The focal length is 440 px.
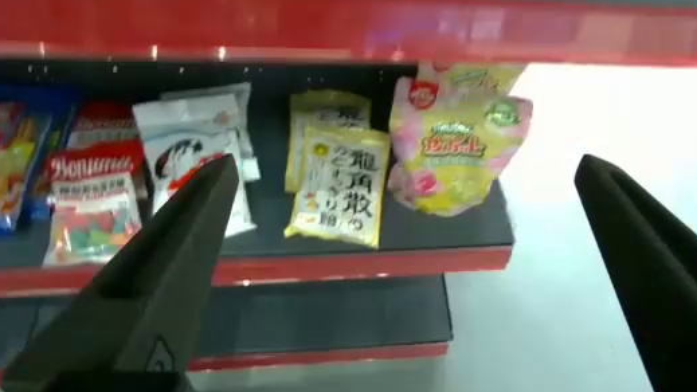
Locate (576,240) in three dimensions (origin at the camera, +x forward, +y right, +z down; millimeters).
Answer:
(1315, 690, 136)

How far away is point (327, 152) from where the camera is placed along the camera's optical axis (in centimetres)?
68.3

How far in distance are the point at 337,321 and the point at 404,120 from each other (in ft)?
1.920

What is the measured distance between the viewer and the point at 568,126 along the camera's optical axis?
148.6 centimetres

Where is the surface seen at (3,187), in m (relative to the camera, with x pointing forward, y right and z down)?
(0.616, -0.454, -0.012)

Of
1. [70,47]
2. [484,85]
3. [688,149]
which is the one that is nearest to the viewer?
[70,47]

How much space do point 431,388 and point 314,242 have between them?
0.623m

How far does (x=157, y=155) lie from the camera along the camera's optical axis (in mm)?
635

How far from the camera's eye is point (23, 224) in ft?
2.034

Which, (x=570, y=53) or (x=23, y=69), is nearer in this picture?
(x=570, y=53)

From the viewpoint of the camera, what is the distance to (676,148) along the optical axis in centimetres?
150.2

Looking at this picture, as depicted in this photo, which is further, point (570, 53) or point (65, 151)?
point (65, 151)

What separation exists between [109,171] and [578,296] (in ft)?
3.891

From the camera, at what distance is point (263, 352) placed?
3.161 feet

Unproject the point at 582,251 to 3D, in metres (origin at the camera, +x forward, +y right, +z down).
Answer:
(1.299, 0.698, 0.166)

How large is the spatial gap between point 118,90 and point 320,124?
0.331 meters

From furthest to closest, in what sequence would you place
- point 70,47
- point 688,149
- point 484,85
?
point 688,149, point 484,85, point 70,47

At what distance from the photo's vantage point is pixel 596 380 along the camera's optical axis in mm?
1118

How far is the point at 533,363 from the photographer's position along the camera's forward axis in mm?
1115

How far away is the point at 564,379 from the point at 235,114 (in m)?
1.016

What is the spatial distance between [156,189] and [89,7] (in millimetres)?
402

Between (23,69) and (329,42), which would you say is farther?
(23,69)

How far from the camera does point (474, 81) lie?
57.5cm
